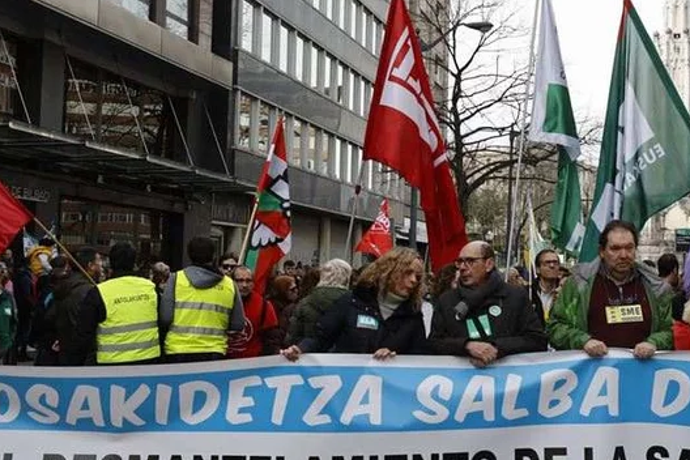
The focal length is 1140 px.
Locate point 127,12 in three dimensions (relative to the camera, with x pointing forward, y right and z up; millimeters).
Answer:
(26432, -4880, 4925)

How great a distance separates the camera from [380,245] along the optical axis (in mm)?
16939

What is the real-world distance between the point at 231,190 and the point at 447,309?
83.5 ft

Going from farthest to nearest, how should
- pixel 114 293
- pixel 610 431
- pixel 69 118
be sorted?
pixel 69 118 → pixel 114 293 → pixel 610 431

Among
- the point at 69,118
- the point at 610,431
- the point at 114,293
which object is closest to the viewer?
the point at 610,431

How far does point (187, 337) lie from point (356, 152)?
37.8 m

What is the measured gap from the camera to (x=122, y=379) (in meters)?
6.14

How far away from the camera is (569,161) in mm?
11029

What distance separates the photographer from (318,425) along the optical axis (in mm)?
5966

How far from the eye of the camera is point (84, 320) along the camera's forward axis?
7575 millimetres

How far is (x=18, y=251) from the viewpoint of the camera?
2287 centimetres

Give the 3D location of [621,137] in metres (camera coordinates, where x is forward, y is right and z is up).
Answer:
(8.44, 2.08, 0.70)

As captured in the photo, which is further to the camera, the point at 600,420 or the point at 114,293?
the point at 114,293

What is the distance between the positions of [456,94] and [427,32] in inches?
953

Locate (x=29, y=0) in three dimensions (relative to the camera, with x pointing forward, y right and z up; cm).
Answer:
(2249, -597, 438)

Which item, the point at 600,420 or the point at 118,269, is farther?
the point at 118,269

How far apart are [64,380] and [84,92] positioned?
828 inches

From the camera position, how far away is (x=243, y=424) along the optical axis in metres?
6.01

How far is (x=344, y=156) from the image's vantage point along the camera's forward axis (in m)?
43.9

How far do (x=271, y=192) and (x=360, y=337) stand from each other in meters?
6.33

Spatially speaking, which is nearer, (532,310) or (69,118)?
(532,310)

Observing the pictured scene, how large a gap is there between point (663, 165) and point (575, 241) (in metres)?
3.16

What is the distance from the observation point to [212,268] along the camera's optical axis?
796 centimetres
